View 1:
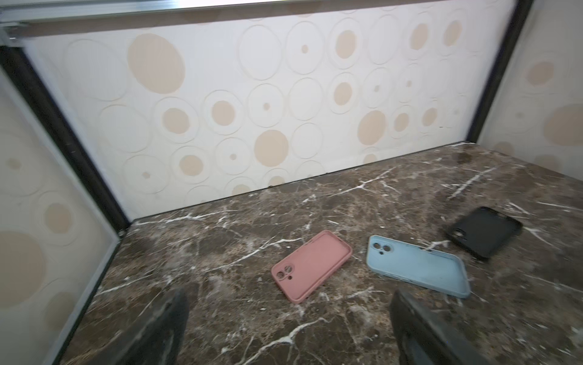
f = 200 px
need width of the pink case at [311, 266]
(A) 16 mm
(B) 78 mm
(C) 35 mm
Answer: B
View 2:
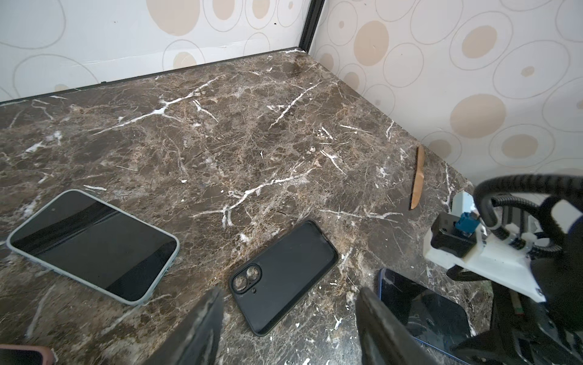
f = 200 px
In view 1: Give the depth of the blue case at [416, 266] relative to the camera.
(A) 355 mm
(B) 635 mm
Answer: A
